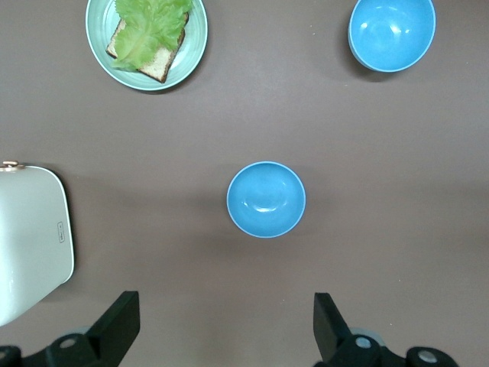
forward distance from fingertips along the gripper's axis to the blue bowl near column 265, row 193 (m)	0.392
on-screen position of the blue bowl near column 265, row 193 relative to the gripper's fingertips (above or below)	above
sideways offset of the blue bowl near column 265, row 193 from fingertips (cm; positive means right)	4.4
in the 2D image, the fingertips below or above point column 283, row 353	above
